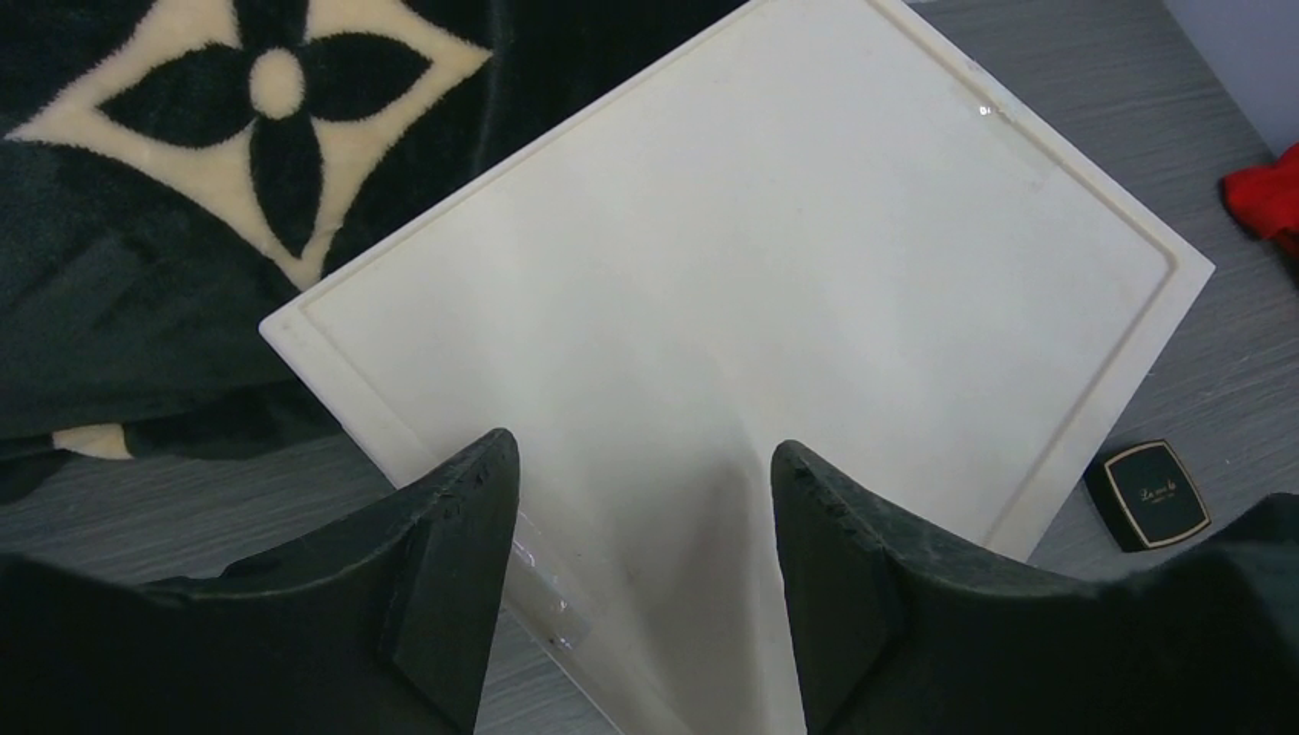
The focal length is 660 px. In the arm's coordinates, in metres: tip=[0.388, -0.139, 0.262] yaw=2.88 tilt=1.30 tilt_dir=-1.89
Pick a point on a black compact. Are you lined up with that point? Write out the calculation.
Black compact: at (1138, 481)
Going straight down, the gripper lands at: (632, 461)
Error right in the picture: about 0.381 m
Error up in the picture: about 0.066 m, ignoring height (the point only appears below the landing spot because of the viewpoint)
Picture right, in the arm's axes = (cos(yaw), sin(yaw)) = (cos(2.88), sin(2.88)) = (-0.966, 0.259)
Picture up, in the arm's axes = (-sin(yaw), cos(yaw)) = (-0.259, -0.966)
Move = error right * picture right + error up * picture up = 0.381 * (-0.966, 0.259) + 0.066 * (-0.259, -0.966) = (-0.385, 0.035) m
New position = tip + move = (0.388, -0.139) + (-0.385, 0.035) = (0.003, -0.104) m
Length of the move = sqrt((-0.385)^2 + 0.035^2) = 0.387 m
Lined up (within 0.02 m)? 0.387 >= 0.02, so no
